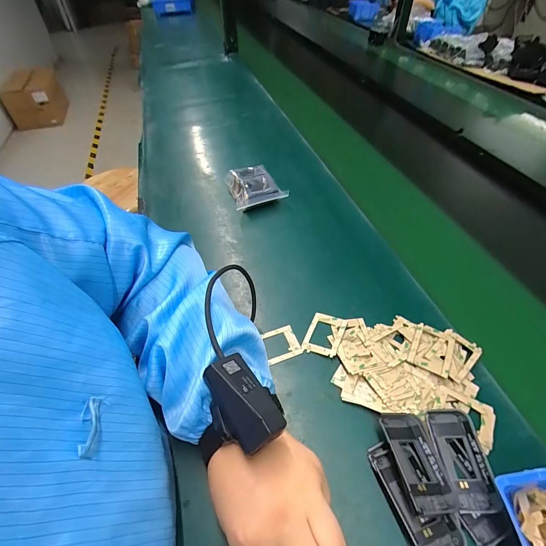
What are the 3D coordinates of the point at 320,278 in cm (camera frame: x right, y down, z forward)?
(6.5, 0.8, 41.9)

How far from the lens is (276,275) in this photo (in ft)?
1.405

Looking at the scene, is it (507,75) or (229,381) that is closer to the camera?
(229,381)

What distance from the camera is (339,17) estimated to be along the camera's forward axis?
1.304m

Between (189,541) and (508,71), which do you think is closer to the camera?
(189,541)

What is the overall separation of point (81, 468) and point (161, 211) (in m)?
0.448

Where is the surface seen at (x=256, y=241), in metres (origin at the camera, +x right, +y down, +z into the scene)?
(-0.026, -0.049, 0.484)

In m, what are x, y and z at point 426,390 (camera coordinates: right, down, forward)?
(0.152, 0.117, 0.307)

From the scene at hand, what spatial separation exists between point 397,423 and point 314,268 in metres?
0.214

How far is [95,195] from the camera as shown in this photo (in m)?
0.296

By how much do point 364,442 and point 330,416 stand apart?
38 mm

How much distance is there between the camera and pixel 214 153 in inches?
26.99

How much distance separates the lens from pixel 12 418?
170mm

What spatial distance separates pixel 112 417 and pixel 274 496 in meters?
0.117

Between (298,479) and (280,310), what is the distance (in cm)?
20.4

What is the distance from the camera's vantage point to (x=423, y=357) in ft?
1.065

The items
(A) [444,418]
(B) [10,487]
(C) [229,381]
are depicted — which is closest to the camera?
(B) [10,487]

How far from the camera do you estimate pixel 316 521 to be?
19.8cm

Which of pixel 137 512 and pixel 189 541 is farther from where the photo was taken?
pixel 189 541

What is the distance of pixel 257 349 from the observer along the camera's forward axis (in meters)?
0.314

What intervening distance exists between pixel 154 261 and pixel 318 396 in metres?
0.214

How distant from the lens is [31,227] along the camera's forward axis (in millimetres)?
221

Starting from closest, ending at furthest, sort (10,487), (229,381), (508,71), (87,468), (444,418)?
(10,487)
(87,468)
(229,381)
(444,418)
(508,71)
